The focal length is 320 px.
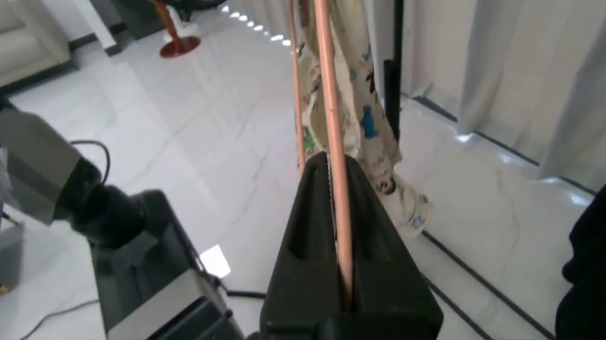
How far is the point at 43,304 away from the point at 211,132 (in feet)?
3.946

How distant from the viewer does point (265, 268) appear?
131.8cm

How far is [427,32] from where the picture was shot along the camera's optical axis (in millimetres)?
1481

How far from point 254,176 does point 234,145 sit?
1.048 ft

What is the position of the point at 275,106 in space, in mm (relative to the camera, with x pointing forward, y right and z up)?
(2069, -177, 417)

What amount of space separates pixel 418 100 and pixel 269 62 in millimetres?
1230

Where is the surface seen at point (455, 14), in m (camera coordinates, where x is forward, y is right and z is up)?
(1.269, 0.617, 0.630)

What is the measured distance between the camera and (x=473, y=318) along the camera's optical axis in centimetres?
104.2

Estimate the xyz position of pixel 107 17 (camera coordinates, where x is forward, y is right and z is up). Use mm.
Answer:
(3547, -2208, 1729)

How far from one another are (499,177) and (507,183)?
4.0cm

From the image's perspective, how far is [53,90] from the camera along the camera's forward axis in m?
3.156

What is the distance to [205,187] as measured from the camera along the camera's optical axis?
5.625ft

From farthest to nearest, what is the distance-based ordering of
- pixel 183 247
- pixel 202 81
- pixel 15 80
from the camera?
pixel 15 80
pixel 202 81
pixel 183 247

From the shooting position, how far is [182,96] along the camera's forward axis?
244.7 centimetres

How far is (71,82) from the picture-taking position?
3179 mm

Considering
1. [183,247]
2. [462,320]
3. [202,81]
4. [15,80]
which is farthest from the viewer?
[15,80]

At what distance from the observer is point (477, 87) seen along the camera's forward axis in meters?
1.341

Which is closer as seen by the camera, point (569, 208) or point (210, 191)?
point (569, 208)

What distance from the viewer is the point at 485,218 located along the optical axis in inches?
49.90

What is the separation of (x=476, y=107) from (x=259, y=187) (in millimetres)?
1082

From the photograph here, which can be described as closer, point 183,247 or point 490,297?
point 183,247

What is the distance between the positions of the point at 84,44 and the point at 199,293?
432.9 centimetres

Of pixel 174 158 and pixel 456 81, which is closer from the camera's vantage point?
pixel 456 81
